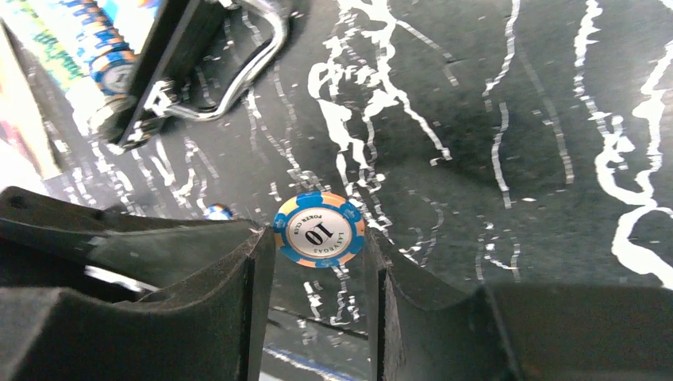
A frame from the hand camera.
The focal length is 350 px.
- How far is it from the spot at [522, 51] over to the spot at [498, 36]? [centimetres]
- Close to 1.2 centimetres.
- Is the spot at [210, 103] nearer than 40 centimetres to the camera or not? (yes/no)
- yes
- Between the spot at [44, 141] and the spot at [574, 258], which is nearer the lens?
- The spot at [574, 258].
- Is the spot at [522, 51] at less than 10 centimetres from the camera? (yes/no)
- no
